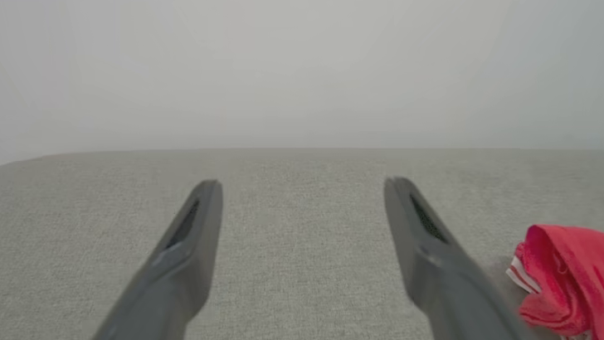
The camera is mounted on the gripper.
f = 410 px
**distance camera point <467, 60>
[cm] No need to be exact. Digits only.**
66

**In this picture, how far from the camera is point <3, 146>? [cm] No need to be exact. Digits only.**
64

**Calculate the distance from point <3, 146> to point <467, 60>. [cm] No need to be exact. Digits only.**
76

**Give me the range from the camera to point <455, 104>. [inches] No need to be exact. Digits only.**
27

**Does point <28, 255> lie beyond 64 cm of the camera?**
no

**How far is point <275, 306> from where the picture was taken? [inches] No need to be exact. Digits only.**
11

